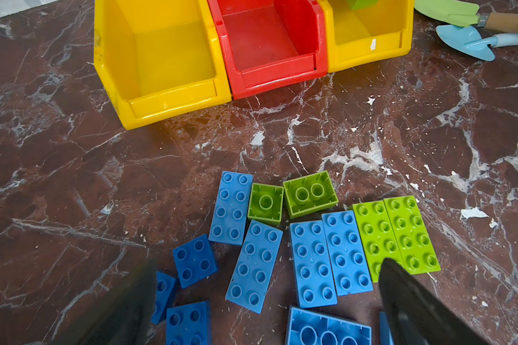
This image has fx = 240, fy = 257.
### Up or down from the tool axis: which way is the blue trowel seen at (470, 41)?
Up.

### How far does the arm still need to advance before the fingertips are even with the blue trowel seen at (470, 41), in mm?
Approx. 318 mm.

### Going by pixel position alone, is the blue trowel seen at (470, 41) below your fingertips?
No.

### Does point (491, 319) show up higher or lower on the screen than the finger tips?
Lower.

